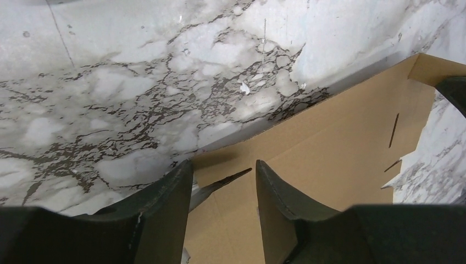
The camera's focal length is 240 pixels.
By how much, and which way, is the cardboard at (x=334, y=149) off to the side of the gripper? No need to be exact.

10 cm right

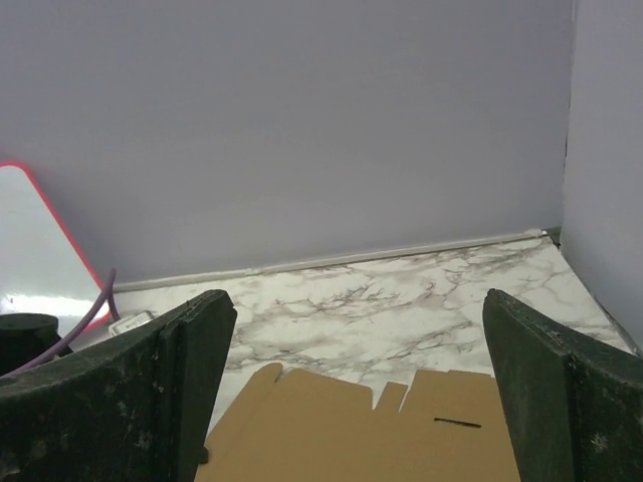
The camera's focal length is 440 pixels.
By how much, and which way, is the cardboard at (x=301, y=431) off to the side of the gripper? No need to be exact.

7 cm left

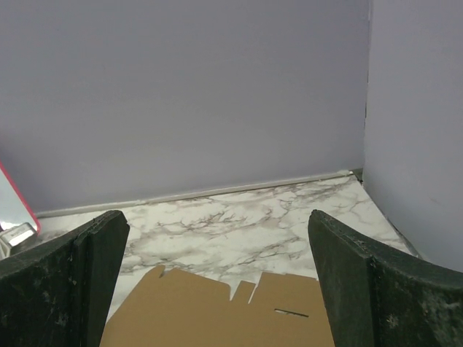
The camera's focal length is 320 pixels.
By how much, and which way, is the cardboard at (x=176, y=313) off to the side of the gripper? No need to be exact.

7 cm left

